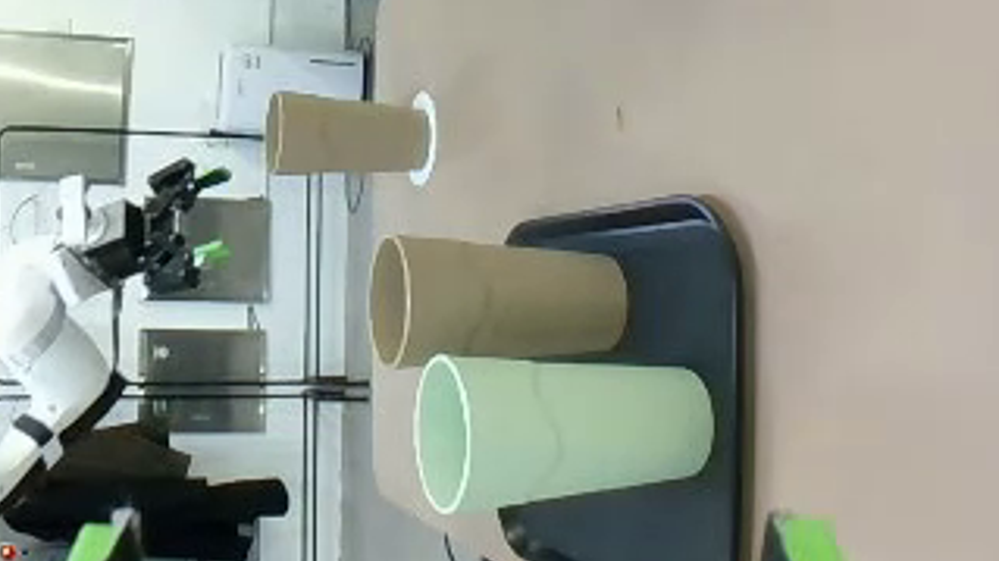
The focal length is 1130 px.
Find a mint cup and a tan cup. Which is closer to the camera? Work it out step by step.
Mint cup: at (505, 430), depth: about 58.1 cm
Tan cup: at (443, 296), depth: about 68.3 cm
Comparison: 58.1 < 68.3
Answer: mint cup
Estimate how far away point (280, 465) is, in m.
4.582
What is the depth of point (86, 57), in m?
4.511
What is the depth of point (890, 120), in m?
0.498
